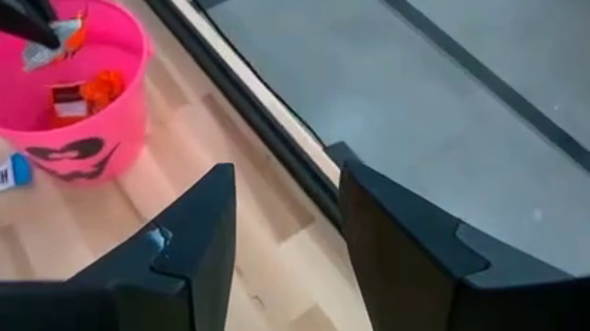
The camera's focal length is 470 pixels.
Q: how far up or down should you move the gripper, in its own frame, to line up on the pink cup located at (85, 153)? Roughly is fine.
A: Go 11 centimeters down.
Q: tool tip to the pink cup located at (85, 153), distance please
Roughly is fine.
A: I'd put it at 30 centimeters.
